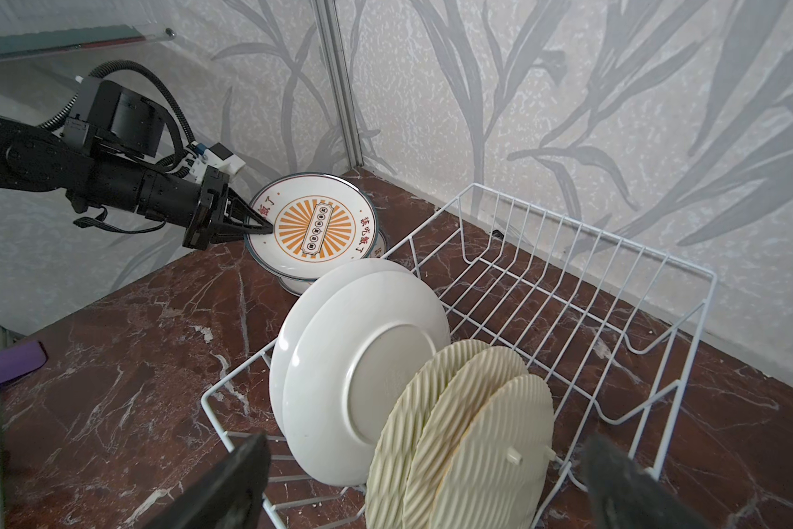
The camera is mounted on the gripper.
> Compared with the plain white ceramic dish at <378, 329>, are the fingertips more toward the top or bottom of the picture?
bottom
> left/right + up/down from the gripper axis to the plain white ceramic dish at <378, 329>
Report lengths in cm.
left by 4.2 centimetres / down by 8.6 centimetres
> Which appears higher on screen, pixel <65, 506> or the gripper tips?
the gripper tips
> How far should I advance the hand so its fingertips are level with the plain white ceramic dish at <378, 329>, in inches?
6.7 inches
